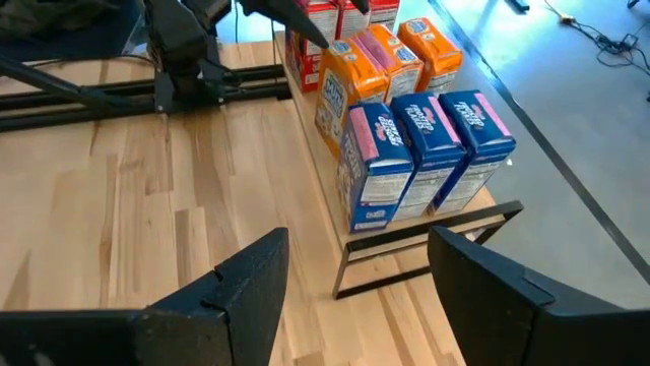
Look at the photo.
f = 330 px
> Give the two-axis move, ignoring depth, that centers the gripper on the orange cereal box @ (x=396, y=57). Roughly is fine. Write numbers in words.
Five centimetres to the right, six centimetres up.
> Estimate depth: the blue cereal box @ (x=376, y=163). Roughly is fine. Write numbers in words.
Twenty-six centimetres.
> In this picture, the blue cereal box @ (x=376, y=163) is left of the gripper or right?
Right.
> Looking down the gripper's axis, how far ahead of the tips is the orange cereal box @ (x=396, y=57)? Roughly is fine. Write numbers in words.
Twenty-six centimetres.
